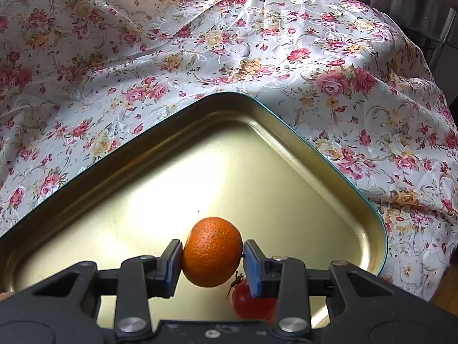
the mandarin near (x=211, y=253) - width	0.026 m
the mandarin near (x=211, y=253) camera depth	0.120 m
larger camera distance the tray near (x=224, y=157) or the red tomato near (x=248, y=307)	the tray
